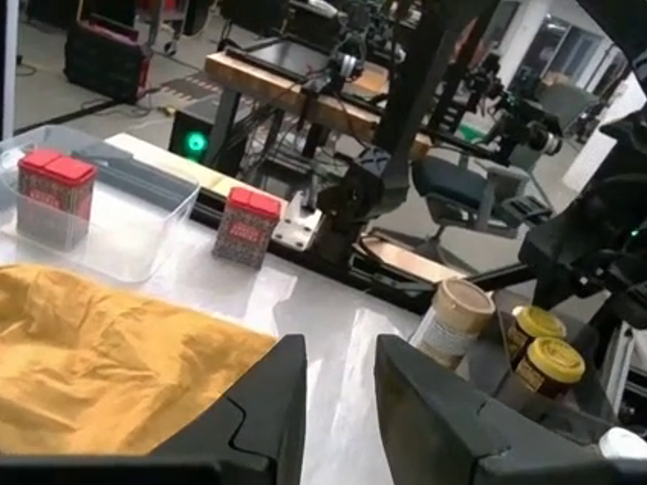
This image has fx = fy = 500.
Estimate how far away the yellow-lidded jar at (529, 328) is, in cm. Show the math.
Physical size ~ 5.7 cm
Endpoints: (506, 341), (555, 316)
Size in the image = sqrt((555 - 506)**2 + (341 - 316)**2) = 55 px
Distance from the camera = focal length * physical size / size in the image = 500 * 5.7 / 55 = 51.8 cm
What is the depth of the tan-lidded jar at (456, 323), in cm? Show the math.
Physical size ~ 5.3 cm
Endpoints: (432, 307), (476, 336)
Size in the image = sqrt((476 - 432)**2 + (336 - 307)**2) = 53 px
Distance from the camera = focal length * physical size / size in the image = 500 * 5.3 / 53 = 50.0 cm
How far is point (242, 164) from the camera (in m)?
2.460
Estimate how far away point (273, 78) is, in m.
1.601
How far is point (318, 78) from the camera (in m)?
1.671
